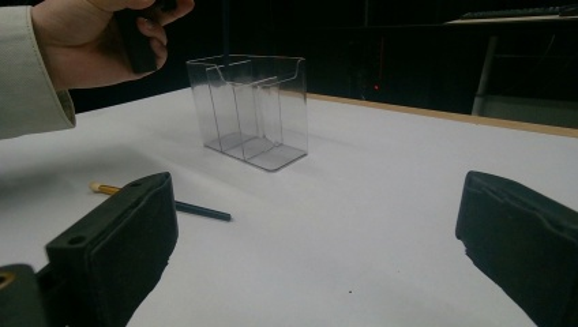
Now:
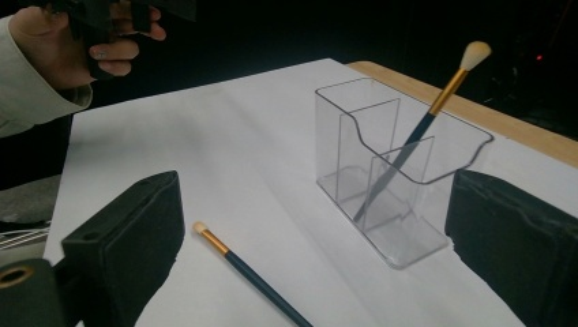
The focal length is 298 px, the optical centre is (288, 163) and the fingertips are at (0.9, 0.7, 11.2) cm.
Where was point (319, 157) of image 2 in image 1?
[203, 134]
